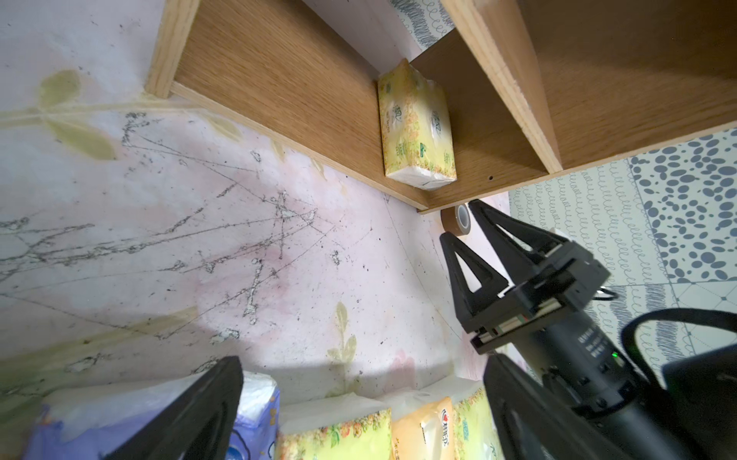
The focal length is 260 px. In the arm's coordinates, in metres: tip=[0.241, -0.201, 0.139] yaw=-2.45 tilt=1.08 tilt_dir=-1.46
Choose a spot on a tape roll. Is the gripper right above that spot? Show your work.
Tape roll: at (454, 216)
Where the gripper would land: (234, 352)
Gap right in the picture ≈ 0.296 m
Gap up in the picture ≈ 0.169 m
Picture right, in the arm's axes = (cos(yaw), sin(yaw)) = (cos(-2.45), sin(-2.45)) = (-0.770, -0.638)
Picture up, in the arm's axes = (-sin(yaw), cos(yaw)) = (0.638, -0.770)
Move = gap right × picture right + gap up × picture up = 0.296 × (-0.770, -0.638) + 0.169 × (0.638, -0.770) = (-0.120, -0.319) m
Target = tip + move = (0.241, -0.201) + (-0.120, -0.319) = (0.121, -0.520) m
Length of the move = √((-0.120)² + (-0.319)²) = 0.341 m
Lined up (within 0.02 m)? 0.341 ≥ 0.02, so no
